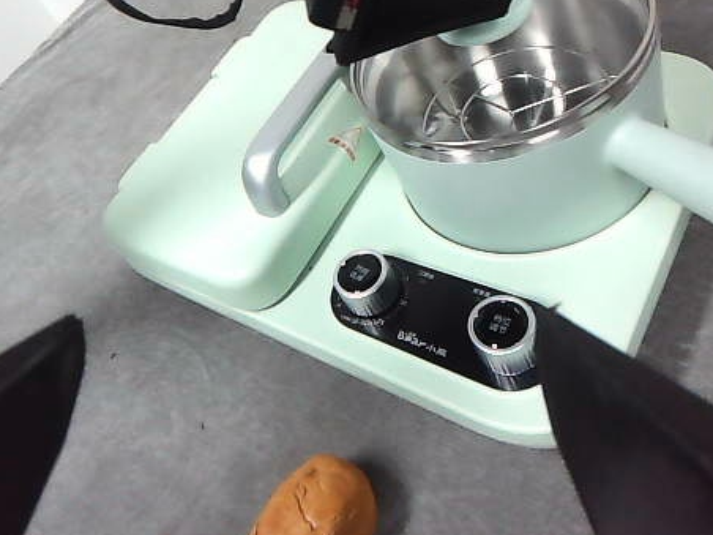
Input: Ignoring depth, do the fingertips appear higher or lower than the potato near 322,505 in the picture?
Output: Higher.
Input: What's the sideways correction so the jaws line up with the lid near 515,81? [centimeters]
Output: Right by 10.6cm.
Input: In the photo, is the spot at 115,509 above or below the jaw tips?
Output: Below.
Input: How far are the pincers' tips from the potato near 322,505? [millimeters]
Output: Approximately 266mm.
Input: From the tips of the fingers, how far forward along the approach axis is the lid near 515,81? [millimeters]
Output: Approximately 253mm.
